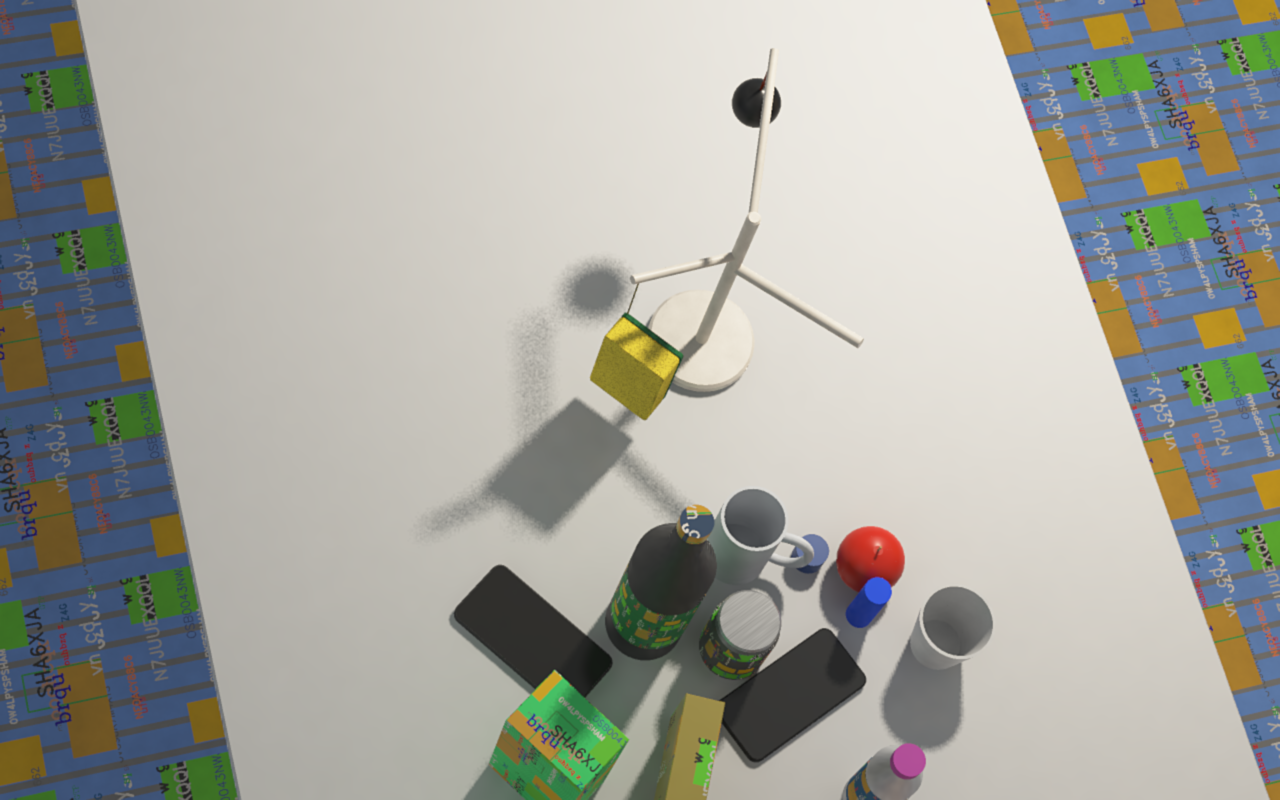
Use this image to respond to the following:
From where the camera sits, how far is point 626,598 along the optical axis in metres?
2.152

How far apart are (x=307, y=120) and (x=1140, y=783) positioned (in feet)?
3.511

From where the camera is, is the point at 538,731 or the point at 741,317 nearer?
the point at 538,731

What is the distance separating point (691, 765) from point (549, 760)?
0.160 metres

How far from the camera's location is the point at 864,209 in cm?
248.3

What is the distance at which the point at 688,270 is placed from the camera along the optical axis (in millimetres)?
2174

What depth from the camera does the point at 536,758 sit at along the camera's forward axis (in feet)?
6.764

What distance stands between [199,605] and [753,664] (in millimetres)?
525

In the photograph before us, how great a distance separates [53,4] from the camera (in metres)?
3.388

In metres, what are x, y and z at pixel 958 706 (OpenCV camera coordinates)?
(0.310, 0.299, 2.291)

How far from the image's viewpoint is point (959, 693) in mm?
2296

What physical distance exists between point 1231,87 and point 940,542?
1.558m

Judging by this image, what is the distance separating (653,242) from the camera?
7.976ft

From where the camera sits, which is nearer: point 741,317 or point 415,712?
point 415,712

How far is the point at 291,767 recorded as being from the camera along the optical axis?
217.1 cm

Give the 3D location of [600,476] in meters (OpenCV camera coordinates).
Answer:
(-0.039, 0.076, 2.325)

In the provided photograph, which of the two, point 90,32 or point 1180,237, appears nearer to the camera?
point 90,32
